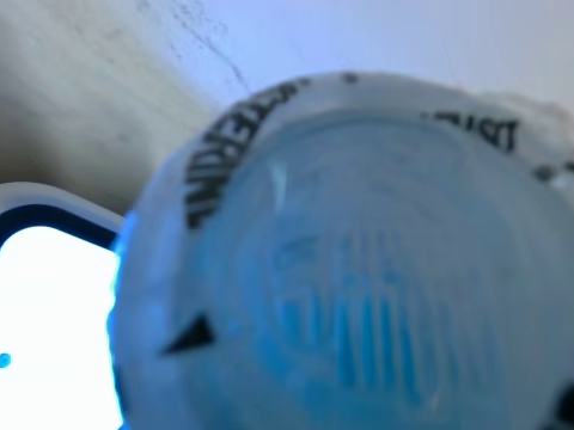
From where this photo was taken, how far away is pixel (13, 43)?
137 mm.

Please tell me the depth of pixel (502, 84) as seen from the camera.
178 mm.

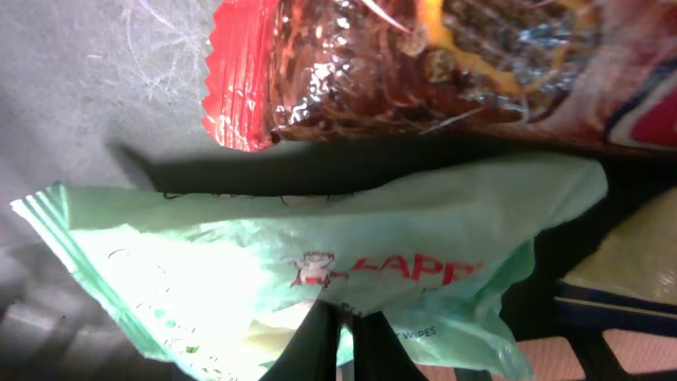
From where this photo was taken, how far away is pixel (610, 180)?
80 mm.

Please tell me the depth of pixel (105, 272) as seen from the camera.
92 mm.

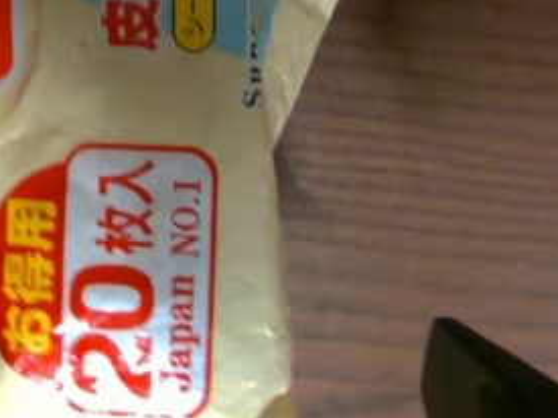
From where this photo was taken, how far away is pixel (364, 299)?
157 mm.

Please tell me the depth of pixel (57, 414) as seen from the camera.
91 mm.

